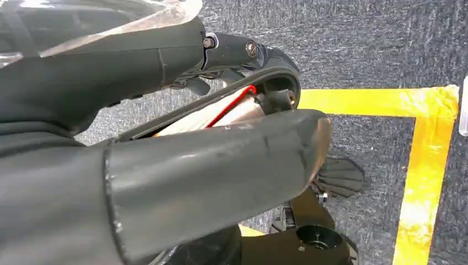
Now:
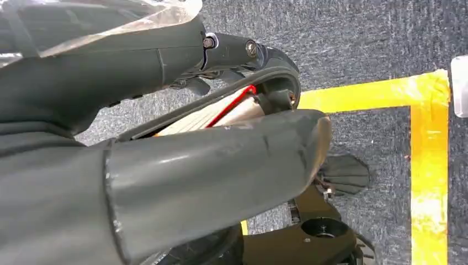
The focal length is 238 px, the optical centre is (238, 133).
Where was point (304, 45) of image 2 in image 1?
[318, 41]
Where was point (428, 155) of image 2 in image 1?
[425, 169]
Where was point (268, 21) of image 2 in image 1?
[283, 11]
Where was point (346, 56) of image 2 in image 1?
[359, 58]
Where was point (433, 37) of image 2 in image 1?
[451, 51]
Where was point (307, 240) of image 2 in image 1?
[301, 249]
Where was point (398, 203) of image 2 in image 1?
[388, 211]
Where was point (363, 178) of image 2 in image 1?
[358, 182]
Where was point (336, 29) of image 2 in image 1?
[353, 29]
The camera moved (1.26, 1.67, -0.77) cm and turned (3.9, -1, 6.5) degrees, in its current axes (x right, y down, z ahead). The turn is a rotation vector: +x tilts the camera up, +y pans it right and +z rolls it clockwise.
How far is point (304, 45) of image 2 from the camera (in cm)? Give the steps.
Match in image 1: (318, 41)
Lens distortion: small
Without the rotation = (318, 41) rotated by (-3.9, 1, -6.5) degrees = (311, 50)
Shift in x = 311 − 304 = 7 px, too small to triangulate
Depth ≈ 60.9 cm
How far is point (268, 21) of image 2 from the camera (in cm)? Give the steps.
Match in image 1: (283, 11)
Lens distortion: small
Without the rotation = (283, 11) rotated by (-3.9, 1, -6.5) degrees = (273, 26)
Shift in x = 273 − 268 = 5 px, too small to triangulate
Depth ≈ 65.4 cm
